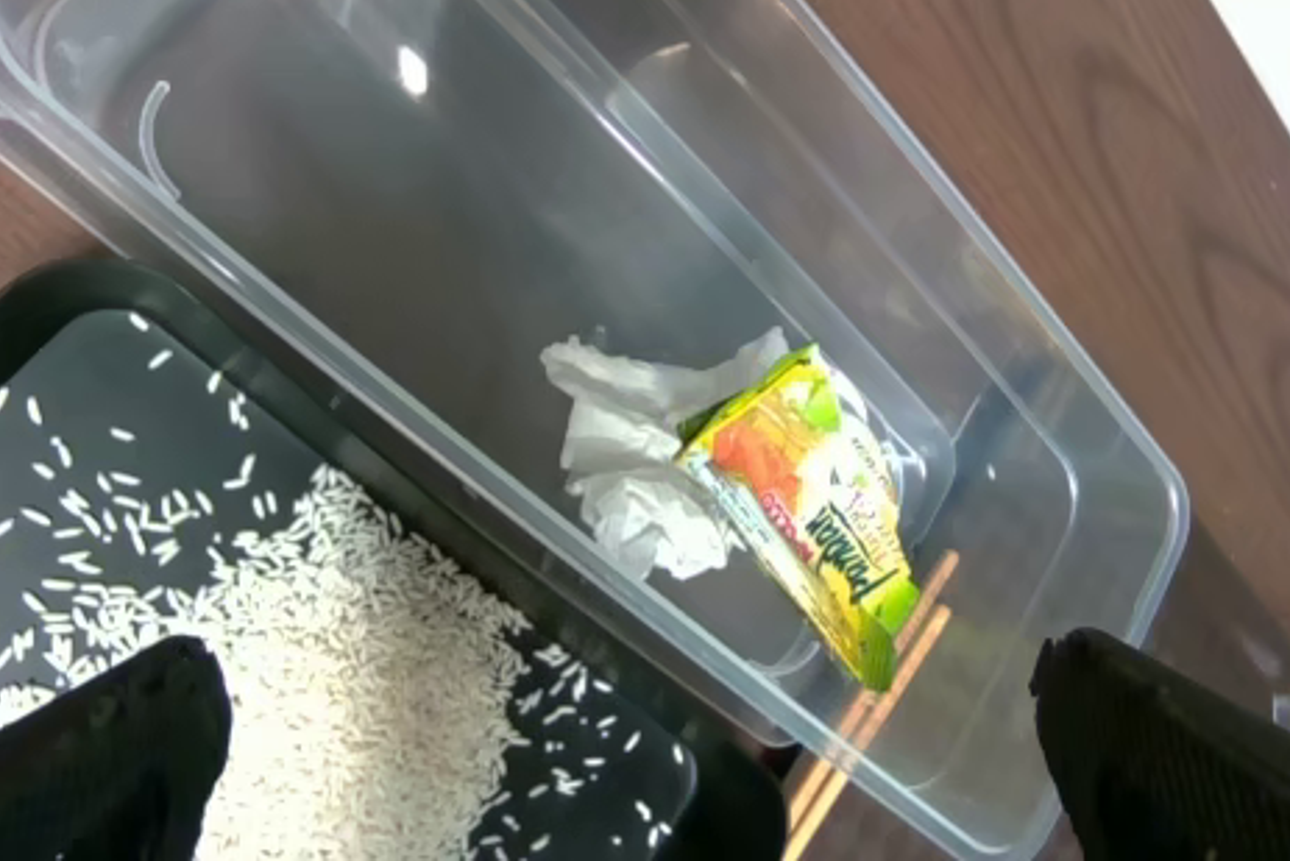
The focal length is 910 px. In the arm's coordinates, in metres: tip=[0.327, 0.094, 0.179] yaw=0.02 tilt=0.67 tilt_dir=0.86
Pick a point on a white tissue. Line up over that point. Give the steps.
White tissue: at (658, 530)
Where the gripper would land: (318, 489)
Offset right in the picture ≈ 0.090 m
Offset up in the picture ≈ -0.011 m
Picture right, in the arm's axes = (cos(yaw), sin(yaw)) = (cos(0.02), sin(0.02)) = (1.000, 0.020)
Picture up, in the arm's axes = (-sin(yaw), cos(yaw)) = (-0.020, 1.000)
Move = offset right × picture right + offset up × picture up = 0.090 × (1.000, 0.020) + (-0.011) × (-0.020, 1.000) = (0.090, -0.009) m
New position = tip + move = (0.327, 0.094) + (0.090, -0.009) = (0.417, 0.085) m
Length of the move = √(0.090² + (-0.009)²) = 0.090 m
Lined up before the move (within 0.02 m)? 0.090 ≥ 0.02, so no
